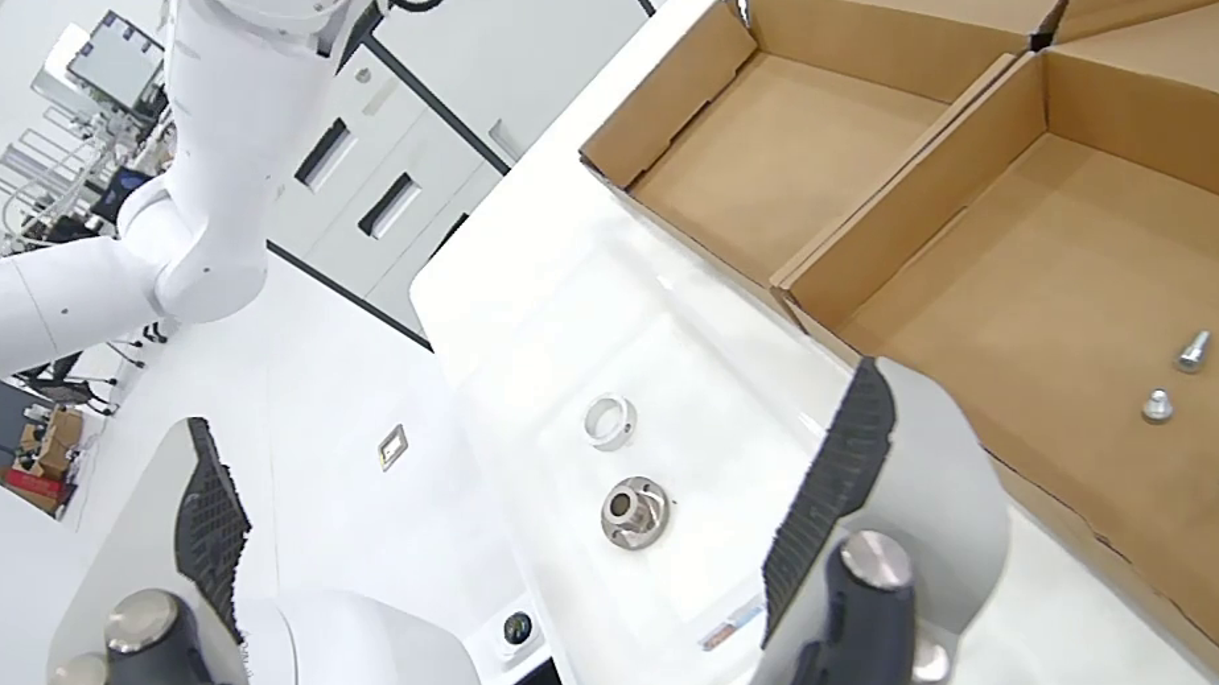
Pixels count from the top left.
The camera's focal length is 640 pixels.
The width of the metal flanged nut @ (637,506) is 4.9 centimetres.
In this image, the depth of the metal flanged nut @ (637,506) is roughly 46.4 centimetres.
